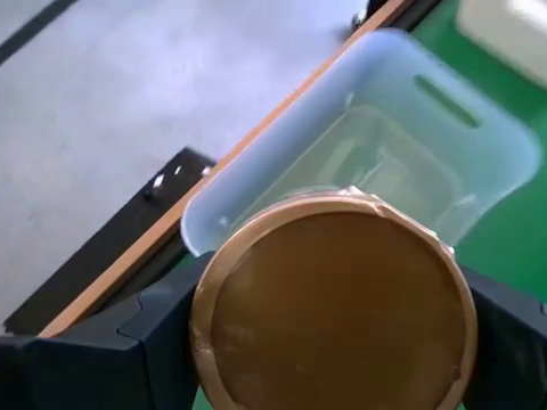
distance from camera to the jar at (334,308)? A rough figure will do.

3 inches

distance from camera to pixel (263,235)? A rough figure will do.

3 inches

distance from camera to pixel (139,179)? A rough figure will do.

47 inches

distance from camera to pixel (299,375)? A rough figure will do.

3 inches

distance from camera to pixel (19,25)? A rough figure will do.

54 inches

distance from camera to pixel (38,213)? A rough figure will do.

47 inches

